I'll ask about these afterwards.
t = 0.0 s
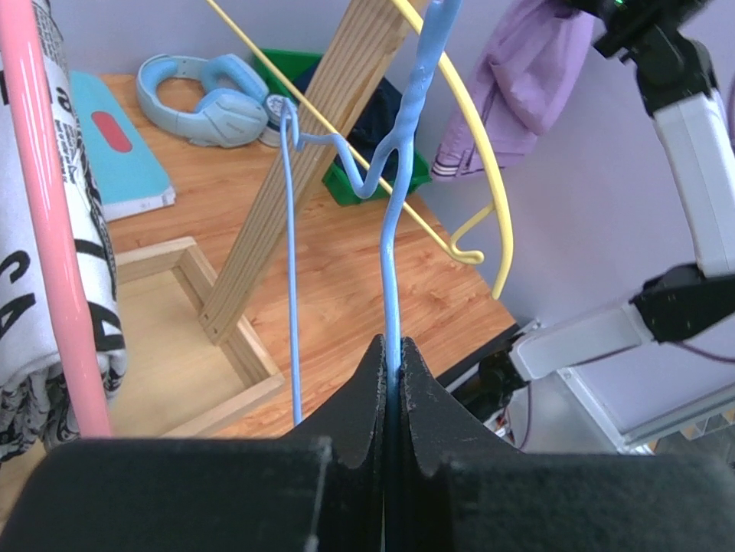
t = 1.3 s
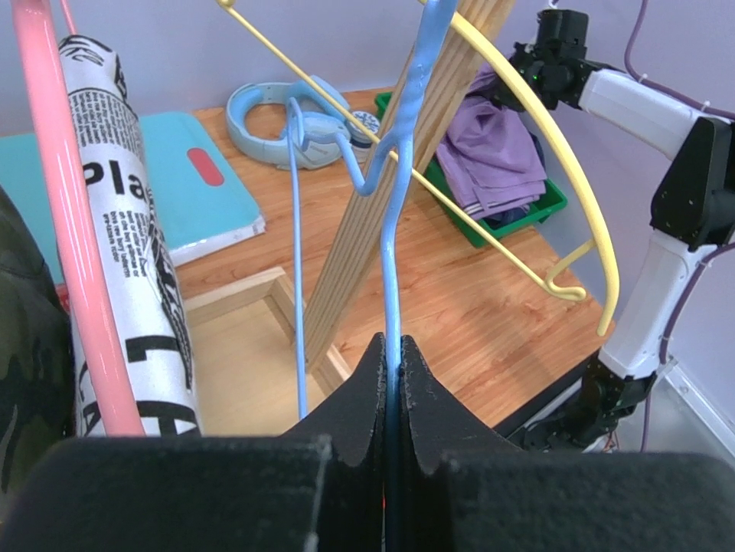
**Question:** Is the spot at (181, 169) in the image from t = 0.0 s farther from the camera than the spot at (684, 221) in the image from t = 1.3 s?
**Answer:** yep

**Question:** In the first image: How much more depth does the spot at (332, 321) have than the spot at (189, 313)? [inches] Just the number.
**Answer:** 4.4

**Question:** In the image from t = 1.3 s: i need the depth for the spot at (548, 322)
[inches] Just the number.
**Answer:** 33.6

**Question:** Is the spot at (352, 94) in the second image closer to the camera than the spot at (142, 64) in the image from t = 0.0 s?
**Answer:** nope

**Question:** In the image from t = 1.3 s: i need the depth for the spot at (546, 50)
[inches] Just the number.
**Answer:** 27.5

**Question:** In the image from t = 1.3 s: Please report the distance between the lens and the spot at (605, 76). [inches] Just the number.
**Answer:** 24.1

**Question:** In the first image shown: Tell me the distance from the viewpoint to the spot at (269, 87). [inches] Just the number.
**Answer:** 38.0

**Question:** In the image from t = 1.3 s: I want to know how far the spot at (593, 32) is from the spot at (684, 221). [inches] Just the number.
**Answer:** 18.8

